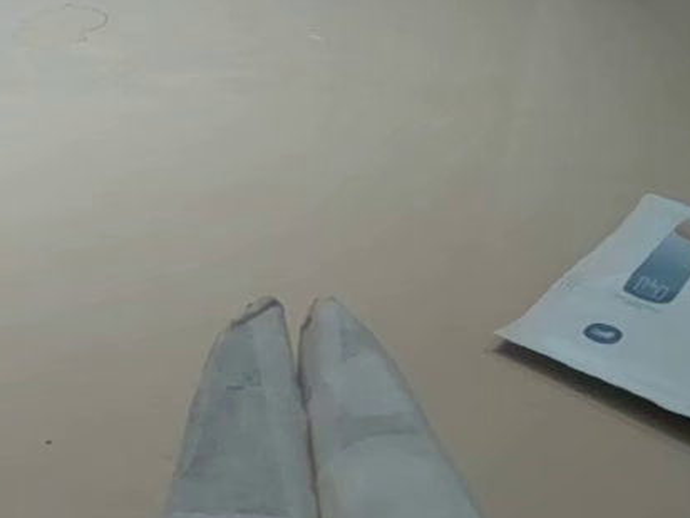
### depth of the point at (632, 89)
22.0 inches

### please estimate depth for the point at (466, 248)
17.2 inches

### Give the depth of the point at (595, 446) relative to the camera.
13.8 inches

